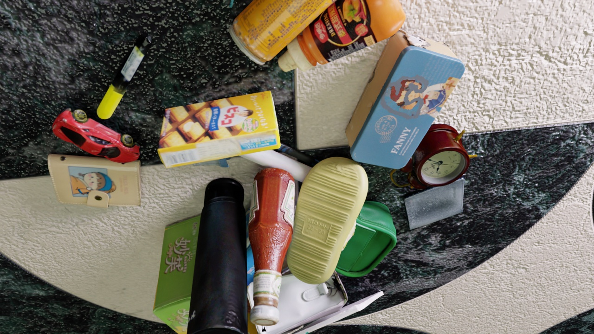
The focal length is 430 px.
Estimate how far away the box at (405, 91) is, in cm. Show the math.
Endpoints: (435, 40), (372, 165)
Actual size: about 18.0 cm
Apparent size = sqrt((435 - 372)^2 + (165 - 40)^2) = 140 px
Distance = focal length * actual size / apparent size = 430 * 18.0 / 140 = 55.3 cm
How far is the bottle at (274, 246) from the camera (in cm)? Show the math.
Endpoints: (275, 168), (262, 325)
Actual size: about 20.4 cm
Apparent size = sqrt((275 - 262)^2 + (325 - 168)^2) = 158 px
Distance = focal length * actual size / apparent size = 430 * 20.4 / 158 = 55.5 cm
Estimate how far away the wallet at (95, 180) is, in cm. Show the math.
Endpoints: (51, 179), (140, 184)
Actual size: about 12.5 cm
Apparent size = sqrt((140 - 51)^2 + (184 - 179)^2) = 89 px
Distance = focal length * actual size / apparent size = 430 * 12.5 / 89 = 60.4 cm
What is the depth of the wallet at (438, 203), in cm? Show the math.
Endpoints: (406, 213), (463, 195)
Actual size: about 9.7 cm
Apparent size = sqrt((463 - 406)^2 + (213 - 195)^2) = 60 px
Distance = focal length * actual size / apparent size = 430 * 9.7 / 60 = 69.5 cm
